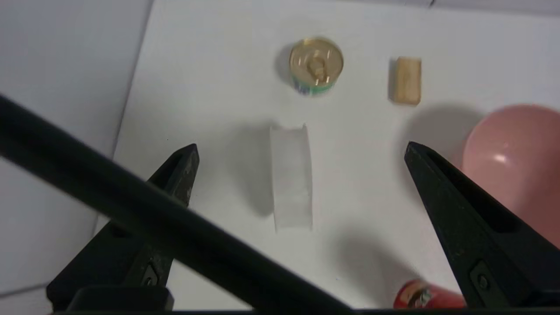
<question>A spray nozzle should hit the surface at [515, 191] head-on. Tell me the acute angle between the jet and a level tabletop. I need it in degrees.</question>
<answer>75</answer>
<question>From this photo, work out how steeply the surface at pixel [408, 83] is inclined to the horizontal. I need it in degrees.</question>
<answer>1</answer>
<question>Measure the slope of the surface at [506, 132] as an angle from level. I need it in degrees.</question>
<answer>68</answer>
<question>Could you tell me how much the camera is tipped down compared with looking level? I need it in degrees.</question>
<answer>74</answer>
